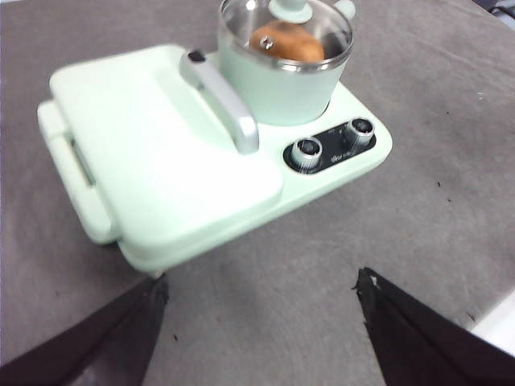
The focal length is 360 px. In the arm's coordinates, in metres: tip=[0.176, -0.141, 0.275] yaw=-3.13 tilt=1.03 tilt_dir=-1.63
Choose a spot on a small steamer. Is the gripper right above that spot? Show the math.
Small steamer: pixel (278, 84)
Going straight down, the gripper lands: below the picture
Error right in the picture ≈ 0.029 m
Error up in the picture ≈ 0.284 m
Picture right, in the arm's axes = (cos(yaw), sin(yaw)) = (cos(-3.13), sin(-3.13)) = (-1.000, -0.012)
Picture up, in the arm's axes = (-sin(yaw), cos(yaw)) = (0.012, -1.000)
Move = error right × picture right + error up × picture up = 0.029 × (-1.000, -0.012) + 0.284 × (0.012, -1.000) = (-0.026, -0.284) m
Target = tip + move = (0.176, -0.141) + (-0.026, -0.284) = (0.150, -0.425) m
Distance to move = √((-0.026)² + (-0.284)²) = 0.285 m
Lined up (within 0.02 m)? 0.285 ≥ 0.02, so no
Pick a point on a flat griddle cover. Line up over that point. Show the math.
Flat griddle cover: pixel (162, 145)
Going straight down, the gripper lands: below the picture
Error right in the picture ≈ -0.085 m
Error up in the picture ≈ 0.211 m
Picture right, in the arm's axes = (cos(yaw), sin(yaw)) = (cos(-3.13), sin(-3.13)) = (-1.000, -0.012)
Picture up, in the arm's axes = (-sin(yaw), cos(yaw)) = (0.012, -1.000)
Move = error right × picture right + error up × picture up = -0.085 × (-1.000, -0.012) + 0.211 × (0.012, -1.000) = (0.088, -0.210) m
Target = tip + move = (0.176, -0.141) + (0.088, -0.210) = (0.264, -0.351) m
Distance to move = √(0.088² + (-0.210)²) = 0.228 m
Lined up already (within 0.02 m)? 0.228 ≥ 0.02, so no
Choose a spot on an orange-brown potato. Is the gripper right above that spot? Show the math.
Orange-brown potato: pixel (287, 44)
Going straight down, the gripper lands: below the picture
Error right in the picture ≈ 0.039 m
Error up in the picture ≈ 0.339 m
Picture right, in the arm's axes = (cos(yaw), sin(yaw)) = (cos(-3.13), sin(-3.13)) = (-1.000, -0.012)
Picture up, in the arm's axes = (-sin(yaw), cos(yaw)) = (0.012, -1.000)
Move = error right × picture right + error up × picture up = 0.039 × (-1.000, -0.012) + 0.339 × (0.012, -1.000) = (-0.035, -0.339) m
Target = tip + move = (0.176, -0.141) + (-0.035, -0.339) = (0.141, -0.480) m
Distance to move = √((-0.035)² + (-0.339)²) = 0.341 m
Lined up (within 0.02 m)? 0.341 ≥ 0.02, so no
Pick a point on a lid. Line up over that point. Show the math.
Lid: pixel (287, 19)
Going straight down, the gripper lands: below the picture
Error right in the picture ≈ 0.037 m
Error up in the picture ≈ 0.361 m
Picture right, in the arm's axes = (cos(yaw), sin(yaw)) = (cos(-3.13), sin(-3.13)) = (-1.000, -0.012)
Picture up, in the arm's axes = (-sin(yaw), cos(yaw)) = (0.012, -1.000)
Move = error right × picture right + error up × picture up = 0.037 × (-1.000, -0.012) + 0.361 × (0.012, -1.000) = (-0.033, -0.361) m
Target = tip + move = (0.176, -0.141) + (-0.033, -0.361) = (0.143, -0.502) m
Distance to move = √((-0.033)² + (-0.361)²) = 0.363 m
Lined up already (within 0.02 m)? 0.363 ≥ 0.02, so no
